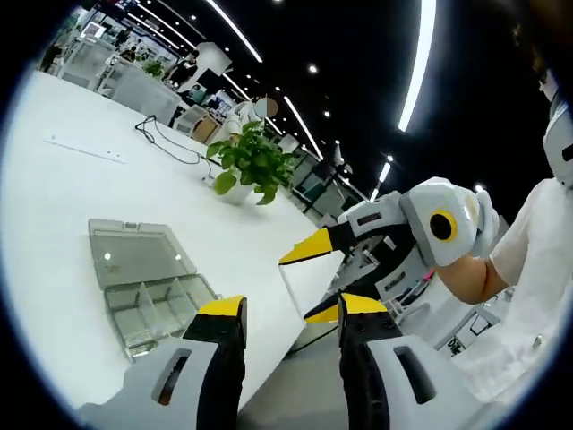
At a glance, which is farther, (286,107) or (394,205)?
(286,107)

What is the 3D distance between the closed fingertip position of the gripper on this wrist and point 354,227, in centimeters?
8.2

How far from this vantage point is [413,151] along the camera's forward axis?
2.97 meters

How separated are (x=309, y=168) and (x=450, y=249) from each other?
5119mm

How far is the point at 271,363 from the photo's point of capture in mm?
242

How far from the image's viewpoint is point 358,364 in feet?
0.17

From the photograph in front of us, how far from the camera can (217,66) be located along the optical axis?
3744mm

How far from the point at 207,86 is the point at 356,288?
4033mm

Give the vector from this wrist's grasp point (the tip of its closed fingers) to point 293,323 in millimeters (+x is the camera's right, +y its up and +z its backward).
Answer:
(3, -192, -265)

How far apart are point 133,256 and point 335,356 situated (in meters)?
0.35

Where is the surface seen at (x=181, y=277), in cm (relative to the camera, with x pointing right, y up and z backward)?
(-15.2, -8.8, -22.1)

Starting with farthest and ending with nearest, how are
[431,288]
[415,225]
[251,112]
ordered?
[431,288]
[251,112]
[415,225]

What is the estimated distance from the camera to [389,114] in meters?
2.66

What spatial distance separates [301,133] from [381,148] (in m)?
2.54

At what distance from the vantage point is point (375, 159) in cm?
435.0

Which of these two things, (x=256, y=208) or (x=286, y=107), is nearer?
(x=256, y=208)

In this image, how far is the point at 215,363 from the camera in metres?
0.05

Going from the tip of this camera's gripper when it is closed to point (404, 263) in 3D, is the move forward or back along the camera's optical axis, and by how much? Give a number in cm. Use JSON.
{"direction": "forward", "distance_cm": 3.3}

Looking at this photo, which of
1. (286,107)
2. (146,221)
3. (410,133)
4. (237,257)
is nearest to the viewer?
(146,221)

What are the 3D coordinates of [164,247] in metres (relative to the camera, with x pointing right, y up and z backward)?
(-0.208, -0.055, -0.257)

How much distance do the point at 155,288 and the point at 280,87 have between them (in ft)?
17.69

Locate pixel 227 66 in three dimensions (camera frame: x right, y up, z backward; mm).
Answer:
(-1792, 4215, -3961)

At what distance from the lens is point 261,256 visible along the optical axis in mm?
552

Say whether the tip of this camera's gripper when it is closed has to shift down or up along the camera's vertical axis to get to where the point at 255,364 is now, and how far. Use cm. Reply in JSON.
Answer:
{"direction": "down", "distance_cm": 17.6}

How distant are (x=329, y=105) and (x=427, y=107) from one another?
2443 mm

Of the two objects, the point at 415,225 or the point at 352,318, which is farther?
the point at 415,225

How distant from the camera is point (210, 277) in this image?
0.33 meters
